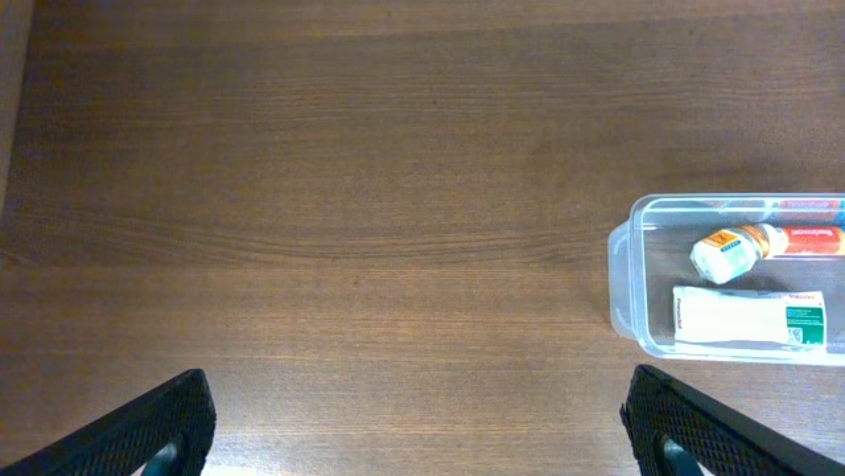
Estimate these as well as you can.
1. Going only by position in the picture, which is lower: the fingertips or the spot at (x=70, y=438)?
the spot at (x=70, y=438)
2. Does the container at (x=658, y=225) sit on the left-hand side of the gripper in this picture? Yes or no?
no
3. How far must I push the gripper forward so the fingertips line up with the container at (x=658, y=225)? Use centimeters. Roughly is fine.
34 centimeters
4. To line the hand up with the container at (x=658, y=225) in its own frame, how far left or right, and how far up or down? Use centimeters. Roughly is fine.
right 24 centimeters / down 11 centimeters
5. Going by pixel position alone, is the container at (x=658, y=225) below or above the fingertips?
above
